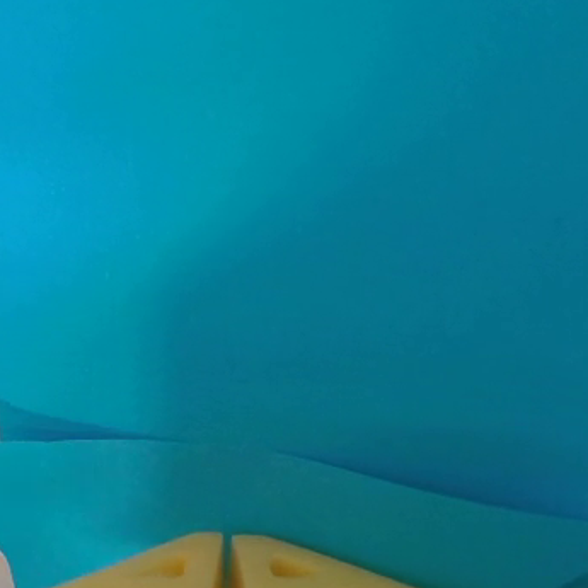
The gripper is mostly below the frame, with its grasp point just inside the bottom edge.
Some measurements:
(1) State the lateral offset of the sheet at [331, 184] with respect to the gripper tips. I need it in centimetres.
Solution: right by 1.1
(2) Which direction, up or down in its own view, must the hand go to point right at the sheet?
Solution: up
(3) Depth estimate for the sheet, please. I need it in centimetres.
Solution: 7.3
